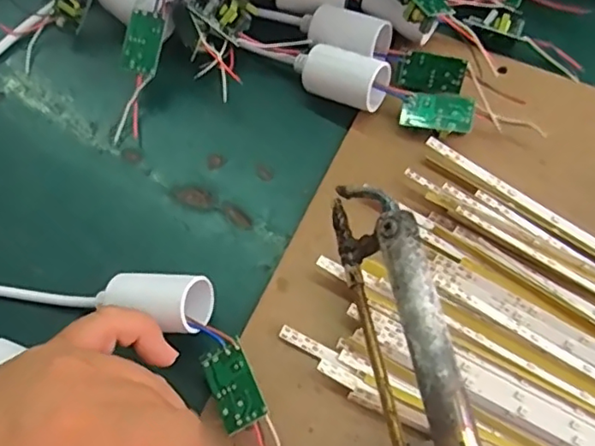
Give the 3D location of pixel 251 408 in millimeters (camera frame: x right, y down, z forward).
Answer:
(-20, 79, 249)

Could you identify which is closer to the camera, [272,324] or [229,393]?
[229,393]

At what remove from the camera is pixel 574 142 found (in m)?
0.33

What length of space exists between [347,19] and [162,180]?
5.46 inches

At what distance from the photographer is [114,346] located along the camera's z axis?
0.24 meters

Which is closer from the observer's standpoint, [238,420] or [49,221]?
[238,420]

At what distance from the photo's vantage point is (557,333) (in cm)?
27.3

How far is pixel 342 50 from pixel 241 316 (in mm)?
156

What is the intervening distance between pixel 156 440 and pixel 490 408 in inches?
5.92

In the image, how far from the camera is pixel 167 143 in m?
0.34

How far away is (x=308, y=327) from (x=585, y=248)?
0.15m

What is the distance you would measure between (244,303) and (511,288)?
13.0 cm

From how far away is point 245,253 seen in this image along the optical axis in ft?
1.00

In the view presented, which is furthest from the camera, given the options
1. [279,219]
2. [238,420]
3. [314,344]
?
[279,219]

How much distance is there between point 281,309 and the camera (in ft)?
0.94

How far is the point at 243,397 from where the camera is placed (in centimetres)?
25.3

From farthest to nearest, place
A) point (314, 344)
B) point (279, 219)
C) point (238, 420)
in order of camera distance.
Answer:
1. point (279, 219)
2. point (314, 344)
3. point (238, 420)

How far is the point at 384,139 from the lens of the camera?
0.33 meters

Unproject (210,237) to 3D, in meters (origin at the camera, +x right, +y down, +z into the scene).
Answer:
(-0.046, 0.008, 0.312)

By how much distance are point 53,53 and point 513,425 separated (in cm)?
33.7

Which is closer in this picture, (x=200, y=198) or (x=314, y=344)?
(x=314, y=344)

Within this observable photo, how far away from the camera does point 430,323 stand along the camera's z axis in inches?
6.77

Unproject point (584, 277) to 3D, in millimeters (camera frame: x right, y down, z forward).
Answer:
(138, 26, 284)
